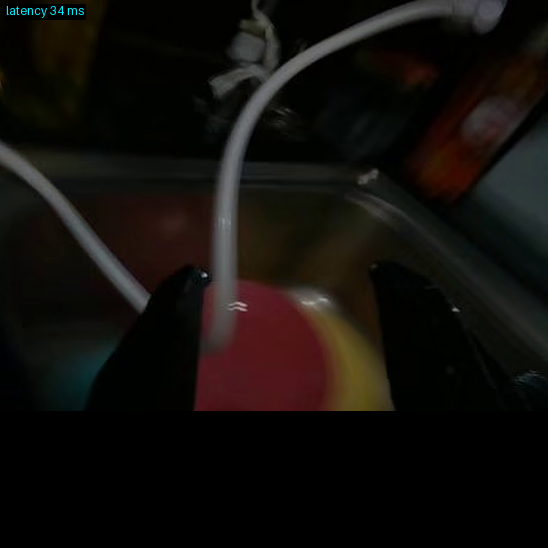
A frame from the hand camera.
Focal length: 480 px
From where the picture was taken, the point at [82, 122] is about 15.8in away.
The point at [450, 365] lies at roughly 2.9in from the camera.
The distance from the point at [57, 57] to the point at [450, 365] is 14.0in.
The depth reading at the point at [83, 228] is 14.4in.
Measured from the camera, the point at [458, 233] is 24.9in away.
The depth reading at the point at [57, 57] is 13.7in.
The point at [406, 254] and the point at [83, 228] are 16.8in apart.
